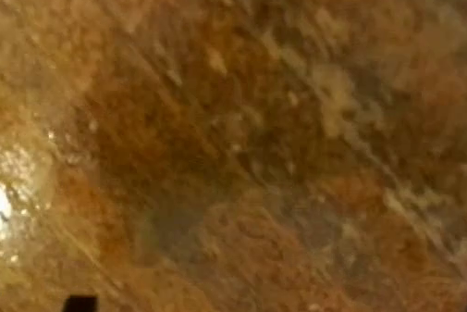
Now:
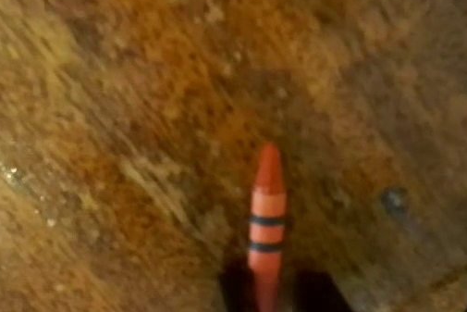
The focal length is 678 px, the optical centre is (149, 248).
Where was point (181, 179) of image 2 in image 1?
[441, 208]
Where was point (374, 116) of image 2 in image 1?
out of view
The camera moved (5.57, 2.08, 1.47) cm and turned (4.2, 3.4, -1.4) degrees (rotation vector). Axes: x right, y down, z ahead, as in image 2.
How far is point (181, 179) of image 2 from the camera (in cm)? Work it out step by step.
In image 1: (441, 208)
Lens distortion: small
With the camera's turn undone = (441, 208) rotated by (-4.2, -3.4, 1.4) degrees = (394, 265)
Disparity in x = 394 − 181 = 213 px
Pixels from centre = 394 − 149 = 245 px
Depth = (focal length × move right − pixels from centre × move ahead) ÷ disparity = (678 × 5.57 − 245 × 1.47) ÷ 213 = (3776.46 − 360.15) ÷ 213 = 3416.31 ÷ 213 = 16.0 cm
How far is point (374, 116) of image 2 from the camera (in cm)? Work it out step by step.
In image 1: out of view, so can't triangulate
Depth ≈ 15.5 cm
